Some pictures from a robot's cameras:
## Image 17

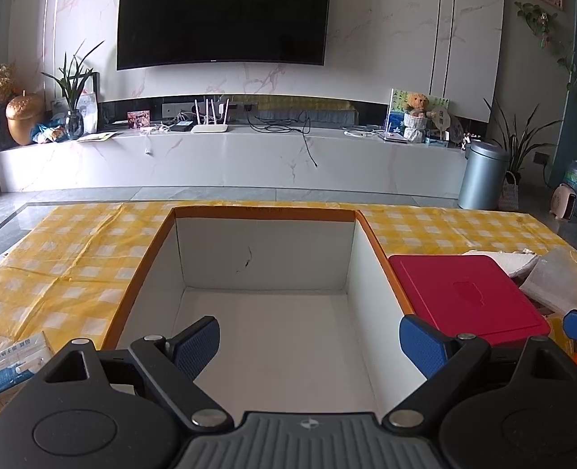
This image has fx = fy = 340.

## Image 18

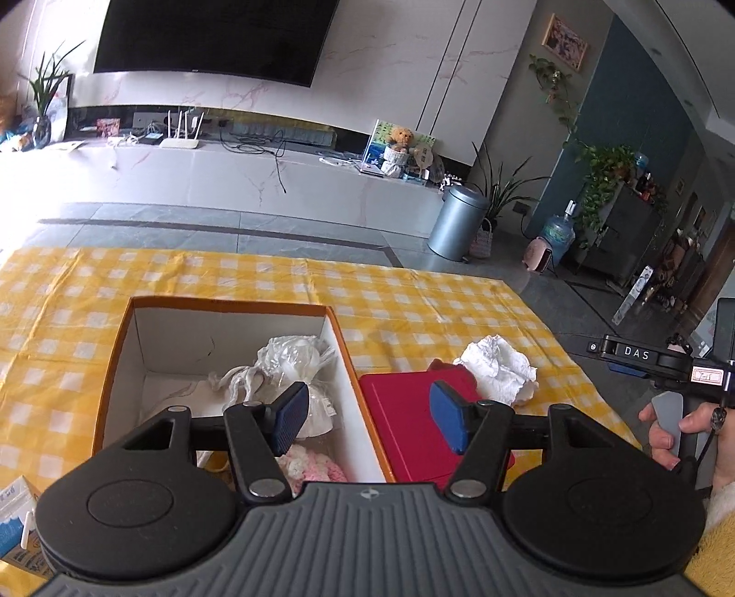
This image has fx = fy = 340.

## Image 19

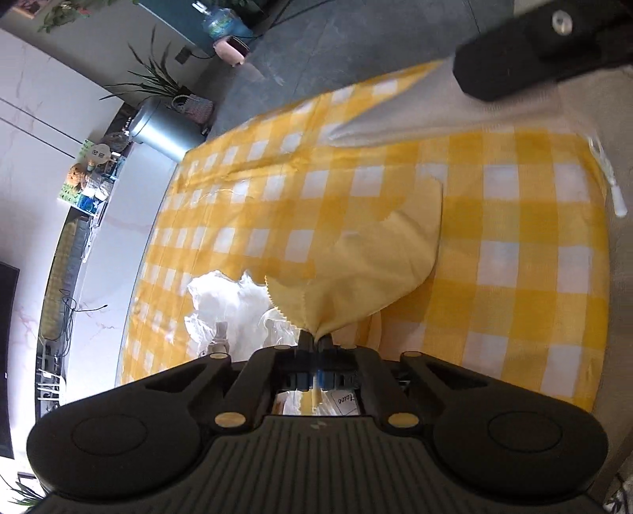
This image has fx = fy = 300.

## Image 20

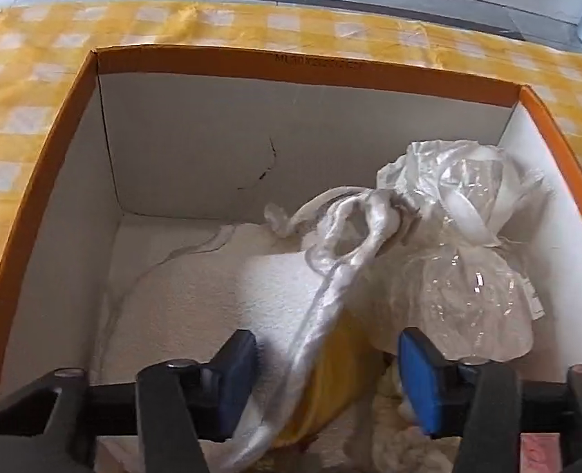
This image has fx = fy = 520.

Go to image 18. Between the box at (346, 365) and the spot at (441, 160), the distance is 2.05 meters.
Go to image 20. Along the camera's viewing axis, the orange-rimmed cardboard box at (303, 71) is 0.23 meters out.
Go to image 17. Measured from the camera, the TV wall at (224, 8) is 1.51 meters away.
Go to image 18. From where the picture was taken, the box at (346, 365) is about 0.31 meters away.
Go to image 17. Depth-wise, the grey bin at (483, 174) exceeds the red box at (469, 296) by 1.39 meters.
